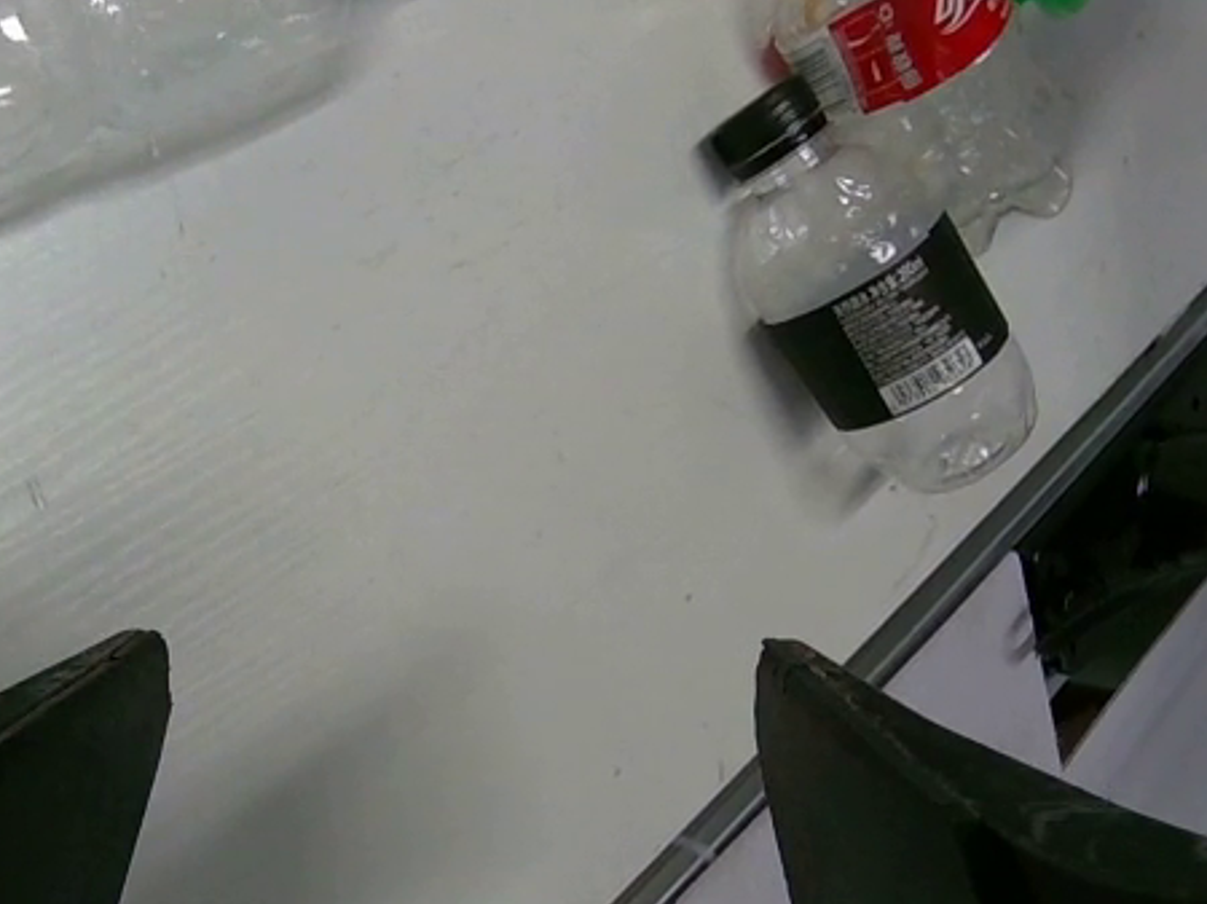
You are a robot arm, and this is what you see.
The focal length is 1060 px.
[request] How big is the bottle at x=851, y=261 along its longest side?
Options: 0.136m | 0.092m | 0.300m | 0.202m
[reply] 0.136m
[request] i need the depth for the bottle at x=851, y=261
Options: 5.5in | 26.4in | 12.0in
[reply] 12.0in
